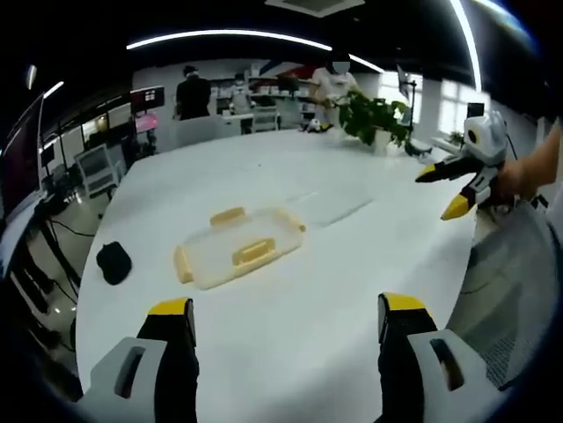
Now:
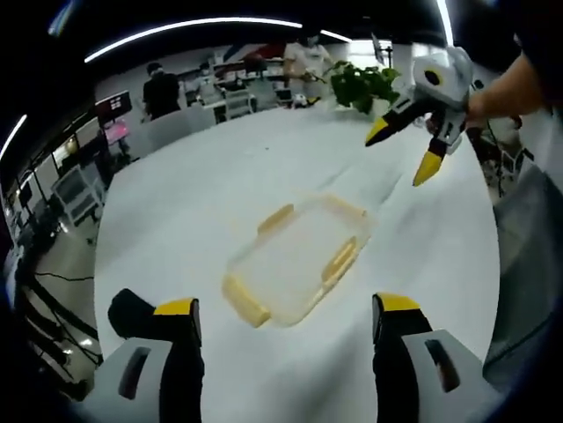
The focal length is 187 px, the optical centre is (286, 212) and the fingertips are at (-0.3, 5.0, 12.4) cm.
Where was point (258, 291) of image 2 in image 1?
[194, 261]
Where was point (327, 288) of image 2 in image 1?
[240, 273]
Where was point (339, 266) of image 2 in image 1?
[251, 257]
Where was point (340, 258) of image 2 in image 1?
[251, 251]
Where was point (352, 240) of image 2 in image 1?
[268, 240]
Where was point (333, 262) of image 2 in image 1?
[242, 251]
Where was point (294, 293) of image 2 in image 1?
[216, 270]
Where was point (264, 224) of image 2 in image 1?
[215, 217]
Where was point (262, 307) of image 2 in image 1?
[188, 269]
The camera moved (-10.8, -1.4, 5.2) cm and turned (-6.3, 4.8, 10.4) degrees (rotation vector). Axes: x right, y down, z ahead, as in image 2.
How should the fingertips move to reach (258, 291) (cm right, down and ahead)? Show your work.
In image 1: (194, 261)
Lens distortion: too large to triangulate
Depth ≈ 18.5 cm
Right of the camera ≈ -3.0 cm
Down from the camera ≈ 8.4 cm
Offset = (right, down, depth) − fingertips = (-3.0, 8.4, 18.5) − (-0.3, 5.0, 12.4) = (-2.7, 3.4, 6.1) cm
Would the fingertips close on that exact spot? no
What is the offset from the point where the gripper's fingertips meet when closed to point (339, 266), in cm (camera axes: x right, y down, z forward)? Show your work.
In image 1: (251, 257)
Lens distortion: small
Corrected for the turn = (251, 257) rotated by (6.3, -4.8, -10.4) degrees = (242, 243)
Shift in x = 242 − 339 = -97 px
Pixels from centre = 242 − 286 = -44 px
Depth = (focal length × move right − pixels from centre × move ahead) ÷ shift = (187 × (-10.8) − (-44) × 5.2) ÷ (-97) = (-2019.6 − (-228.8)) ÷ (-97) = -1790.8 ÷ (-97) = 18.5 cm
Right of the camera ≈ 5.5 cm
Down from the camera ≈ 5.7 cm
Offset = (right, down, depth) − fingertips = (5.5, 5.7, 18.5) − (-0.3, 5.0, 12.4) = (5.8, 0.7, 6.1) cm
Would the fingertips close on that exact spot? no
